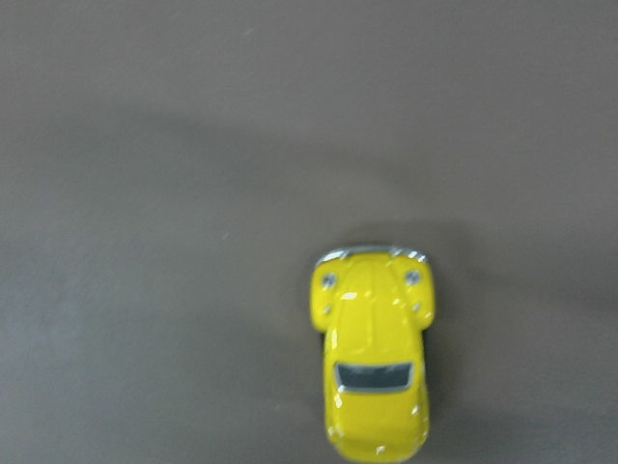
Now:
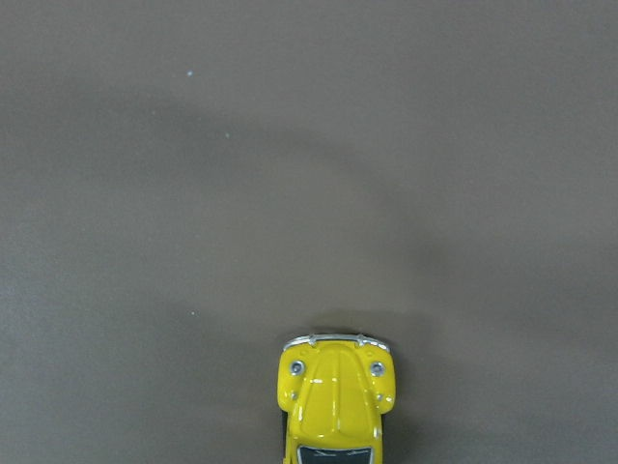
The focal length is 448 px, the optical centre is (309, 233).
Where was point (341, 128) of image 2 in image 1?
[316, 52]
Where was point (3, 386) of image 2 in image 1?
[51, 357]
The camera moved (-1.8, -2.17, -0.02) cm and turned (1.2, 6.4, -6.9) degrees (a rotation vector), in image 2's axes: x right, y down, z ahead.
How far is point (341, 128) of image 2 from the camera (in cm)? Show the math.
In image 1: (316, 52)
Lens distortion: small
Corrected for the turn = (316, 52) rotated by (-1.2, -6.4, 6.9) degrees = (287, 62)
Parallax in y = 62 - 128 = -66 px
Pixels from centre = 62 - 233 = -171 px
Depth = (focal length * move down - pixels from centre * move ahead) / parallax = (448 * (-2.17) - (-171) * (-0.02)) / (-66) = (-972.16 - 3.42) / (-66) = -975.58 / (-66) = 14.8 cm
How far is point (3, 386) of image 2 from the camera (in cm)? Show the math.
In image 1: (51, 357)
Lens distortion: small
Corrected for the turn = (51, 357) rotated by (-1.2, -6.4, 6.9) degrees = (-37, 339)
Parallax in y = 339 - 386 = -47 px
Pixels from centre = 339 - 233 = 106 px
Depth = (focal length * move down - pixels from centre * move ahead) / parallax = (448 * (-2.17) - 106 * (-0.02)) / (-47) = (-972.16 - (-2.12)) / (-47) = -970.04 / (-47) = 20.6 cm
